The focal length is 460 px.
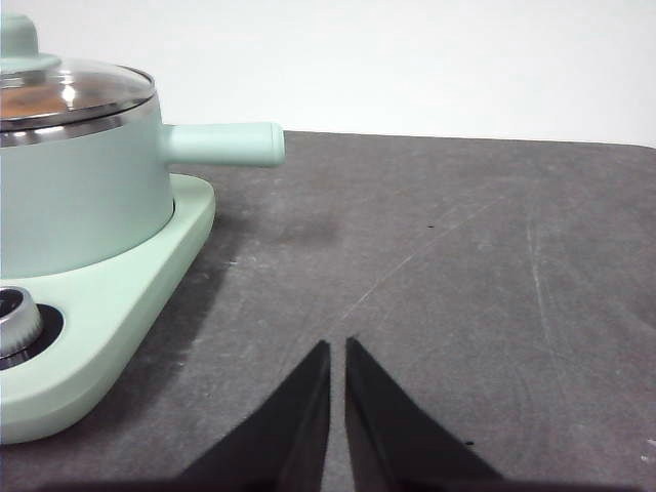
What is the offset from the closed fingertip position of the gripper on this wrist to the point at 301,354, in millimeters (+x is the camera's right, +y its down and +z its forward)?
(-24, 42, 179)

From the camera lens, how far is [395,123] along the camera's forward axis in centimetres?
69.8

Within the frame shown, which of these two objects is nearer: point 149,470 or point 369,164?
point 149,470

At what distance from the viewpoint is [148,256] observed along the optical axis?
295mm

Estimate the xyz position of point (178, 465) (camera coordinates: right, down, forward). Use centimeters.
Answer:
(-7.9, 11.1, 23.3)

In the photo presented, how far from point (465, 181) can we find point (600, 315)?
251mm

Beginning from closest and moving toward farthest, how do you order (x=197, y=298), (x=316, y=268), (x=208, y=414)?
(x=208, y=414), (x=197, y=298), (x=316, y=268)

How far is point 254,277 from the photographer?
37.5 cm

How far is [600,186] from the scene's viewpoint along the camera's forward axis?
55.4cm

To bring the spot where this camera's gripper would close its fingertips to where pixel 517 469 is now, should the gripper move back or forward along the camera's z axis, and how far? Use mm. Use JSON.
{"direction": "forward", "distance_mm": 113}

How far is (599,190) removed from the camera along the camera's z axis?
544 mm

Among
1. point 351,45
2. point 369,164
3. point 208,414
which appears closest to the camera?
point 208,414

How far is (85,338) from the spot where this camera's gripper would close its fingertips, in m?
0.166

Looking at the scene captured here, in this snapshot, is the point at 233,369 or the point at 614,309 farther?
the point at 614,309

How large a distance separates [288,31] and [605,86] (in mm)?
450

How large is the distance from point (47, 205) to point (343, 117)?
1.651 feet

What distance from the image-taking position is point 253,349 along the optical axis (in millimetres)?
305

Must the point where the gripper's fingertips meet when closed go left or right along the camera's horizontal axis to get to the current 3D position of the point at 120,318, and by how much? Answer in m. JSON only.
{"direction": "left", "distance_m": 0.115}

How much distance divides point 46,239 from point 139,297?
65 mm

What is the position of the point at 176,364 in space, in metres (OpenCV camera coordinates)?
(-0.100, 0.075, 0.291)

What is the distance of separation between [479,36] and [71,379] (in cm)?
62.8

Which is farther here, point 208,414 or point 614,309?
point 614,309

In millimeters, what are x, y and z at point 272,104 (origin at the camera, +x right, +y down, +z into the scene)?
(-97, -212, 697)

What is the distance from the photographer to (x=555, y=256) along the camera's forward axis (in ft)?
1.354

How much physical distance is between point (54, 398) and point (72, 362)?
0.055ft

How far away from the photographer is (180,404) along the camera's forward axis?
0.871ft

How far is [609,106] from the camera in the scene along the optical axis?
2.177 ft
